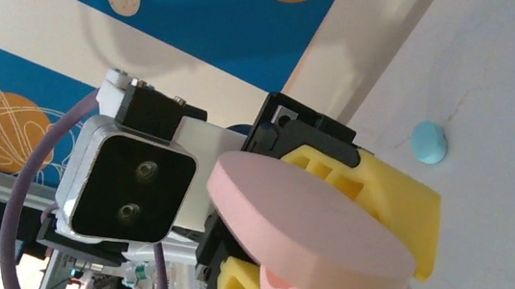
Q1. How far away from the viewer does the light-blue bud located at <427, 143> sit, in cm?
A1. Its depth is about 49.3 centimeters.

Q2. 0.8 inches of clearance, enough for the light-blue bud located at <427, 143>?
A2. Nope.

